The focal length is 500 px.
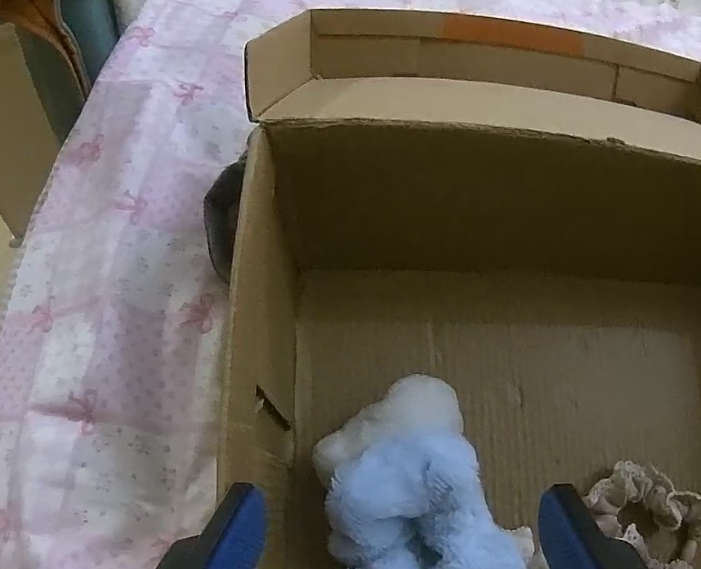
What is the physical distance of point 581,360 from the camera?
0.232 meters

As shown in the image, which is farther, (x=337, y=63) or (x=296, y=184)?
(x=337, y=63)

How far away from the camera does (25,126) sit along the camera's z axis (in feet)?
2.086

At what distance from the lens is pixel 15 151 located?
683 millimetres

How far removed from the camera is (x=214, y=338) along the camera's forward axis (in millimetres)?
268

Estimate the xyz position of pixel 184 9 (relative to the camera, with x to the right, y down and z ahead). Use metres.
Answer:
(-0.166, -0.272, 0.421)

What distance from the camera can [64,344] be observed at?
0.262 m

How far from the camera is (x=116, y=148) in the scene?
1.092 feet

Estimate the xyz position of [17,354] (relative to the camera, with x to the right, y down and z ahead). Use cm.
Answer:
(-21.8, 3.6, 27.4)

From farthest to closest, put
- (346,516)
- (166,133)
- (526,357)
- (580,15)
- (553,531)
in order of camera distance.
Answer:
1. (580,15)
2. (166,133)
3. (526,357)
4. (346,516)
5. (553,531)

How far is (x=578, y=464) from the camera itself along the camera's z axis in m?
0.207

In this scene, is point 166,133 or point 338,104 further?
point 166,133

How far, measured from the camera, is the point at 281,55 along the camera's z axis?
8.62 inches

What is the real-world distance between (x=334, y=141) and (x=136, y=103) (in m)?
0.262

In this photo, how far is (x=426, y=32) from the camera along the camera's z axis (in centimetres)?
30.4

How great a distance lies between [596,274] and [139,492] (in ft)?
0.856

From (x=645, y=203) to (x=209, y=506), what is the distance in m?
0.237

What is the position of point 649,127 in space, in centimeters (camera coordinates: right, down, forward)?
(13.3, -7.7, 19.4)

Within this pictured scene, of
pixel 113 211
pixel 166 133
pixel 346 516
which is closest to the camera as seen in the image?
pixel 346 516

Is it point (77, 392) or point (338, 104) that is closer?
point (338, 104)

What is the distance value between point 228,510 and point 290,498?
110 millimetres

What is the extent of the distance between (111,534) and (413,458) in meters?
0.151

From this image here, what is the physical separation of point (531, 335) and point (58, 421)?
9.96 inches
